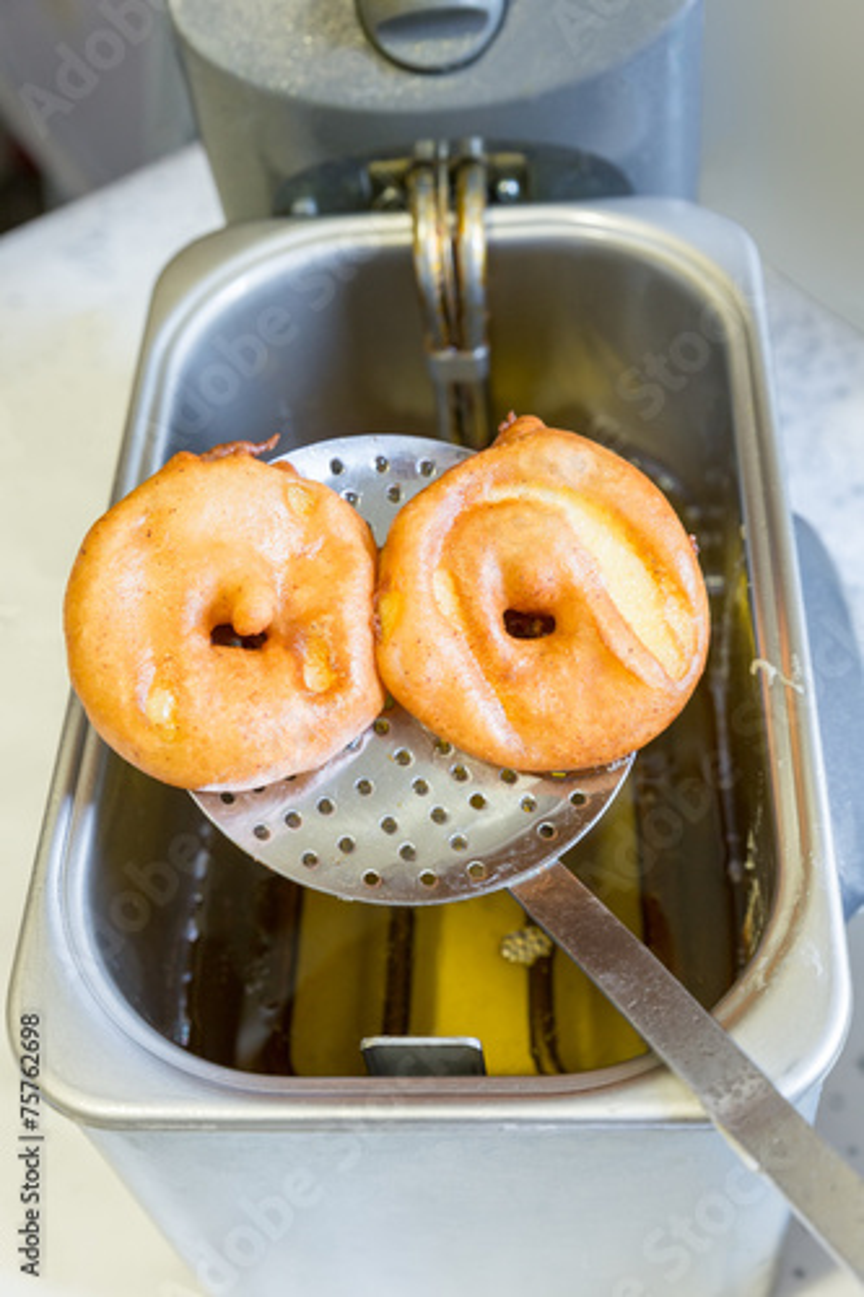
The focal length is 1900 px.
the golden brown doughnut at (540, 605) width across	8.0 cm
